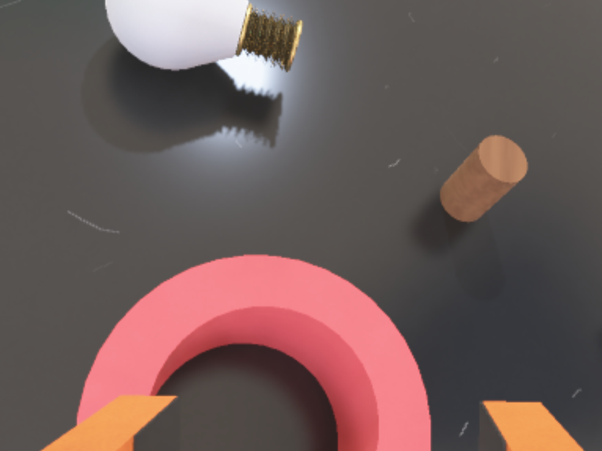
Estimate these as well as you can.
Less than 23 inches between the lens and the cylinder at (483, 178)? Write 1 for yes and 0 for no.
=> 1
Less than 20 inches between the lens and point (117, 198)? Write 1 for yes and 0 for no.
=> 1
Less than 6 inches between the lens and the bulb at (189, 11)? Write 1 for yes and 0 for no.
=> 0
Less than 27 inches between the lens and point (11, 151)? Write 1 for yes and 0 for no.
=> 1
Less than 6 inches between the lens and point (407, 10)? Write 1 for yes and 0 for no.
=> 0
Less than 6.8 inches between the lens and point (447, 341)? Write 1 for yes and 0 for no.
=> 0
